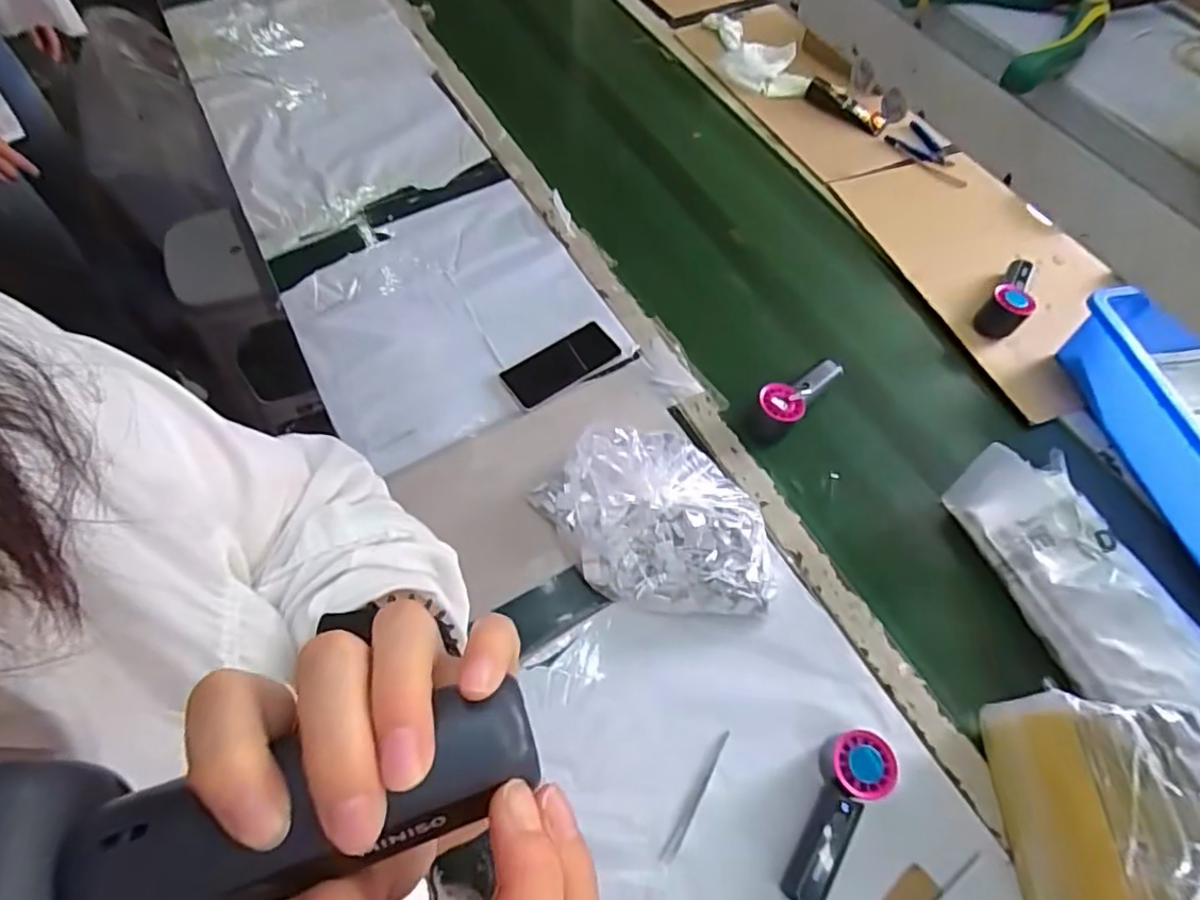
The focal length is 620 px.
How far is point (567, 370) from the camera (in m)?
0.818
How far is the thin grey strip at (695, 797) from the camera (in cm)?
59.7
